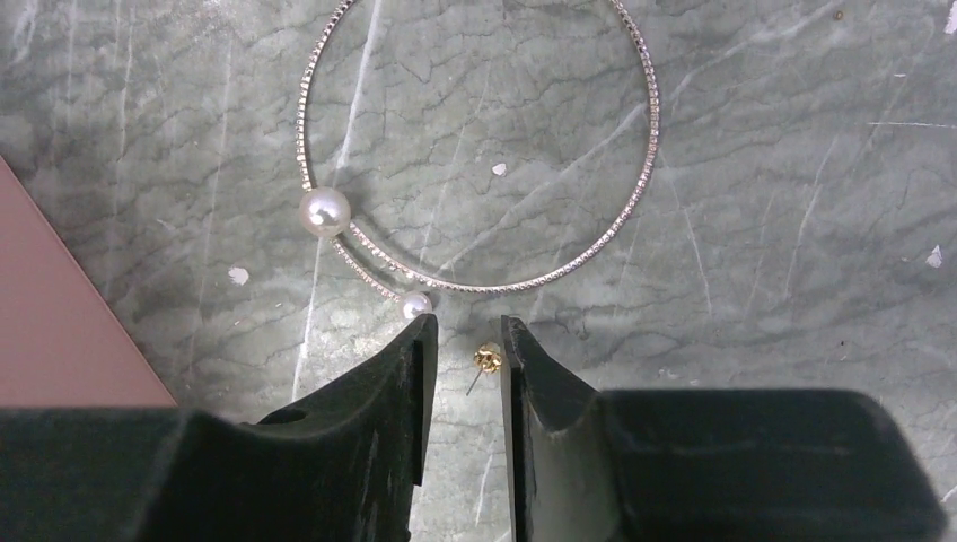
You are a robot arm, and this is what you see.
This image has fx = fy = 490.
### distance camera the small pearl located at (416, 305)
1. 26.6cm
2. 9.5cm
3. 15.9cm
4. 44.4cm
3

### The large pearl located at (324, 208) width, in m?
0.015m

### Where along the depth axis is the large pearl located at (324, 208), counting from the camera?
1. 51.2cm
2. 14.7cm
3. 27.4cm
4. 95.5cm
2

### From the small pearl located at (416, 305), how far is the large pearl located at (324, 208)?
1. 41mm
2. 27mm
1

